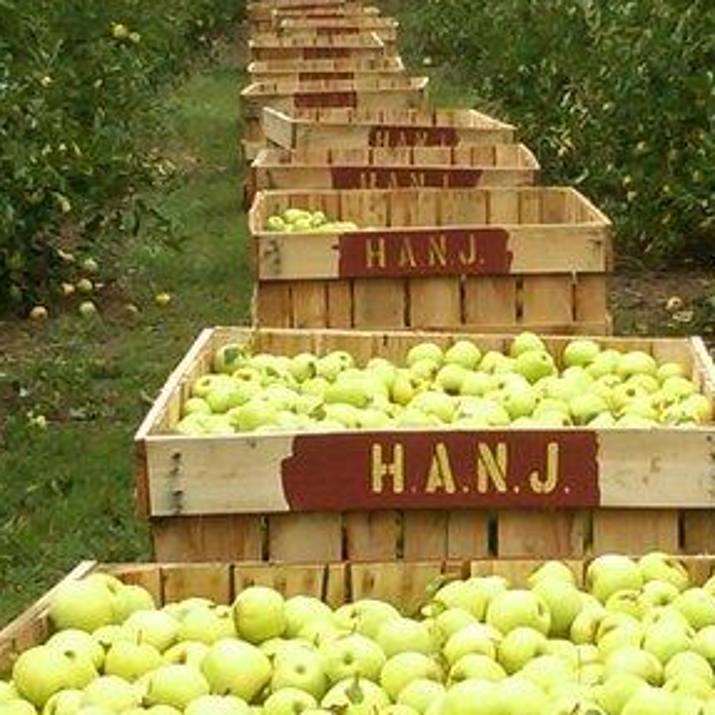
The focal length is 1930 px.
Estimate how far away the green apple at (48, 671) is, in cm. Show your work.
Edge pixels: (15, 686), (88, 654)
Physical size ≈ 14.7 cm
Size in the image = sqrt((88 - 15)^2 + (686 - 654)^2) = 80 px
Depth = focal length * physical size / size in the image = 1930 * 14.7 / 80 = 354.6 cm
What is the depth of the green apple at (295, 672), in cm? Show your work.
Edge pixels: (270, 682), (328, 682)
Physical size ≈ 10.6 cm
Size in the image = 328 - 270 = 58 px
Depth = focal length * physical size / size in the image = 1930 * 10.6 / 58 = 352.7 cm
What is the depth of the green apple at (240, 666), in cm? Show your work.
Edge pixels: (201, 670), (272, 670)
Physical size ≈ 12.9 cm
Size in the image = 272 - 201 = 71 px
Depth = focal length * physical size / size in the image = 1930 * 12.9 / 71 = 350.7 cm
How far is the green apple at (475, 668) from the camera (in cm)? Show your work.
Edge pixels: (449, 672), (506, 672)
Physical size ≈ 10.0 cm
Size in the image = 506 - 449 = 57 px
Depth = focal length * physical size / size in the image = 1930 * 10.0 / 57 = 338.6 cm
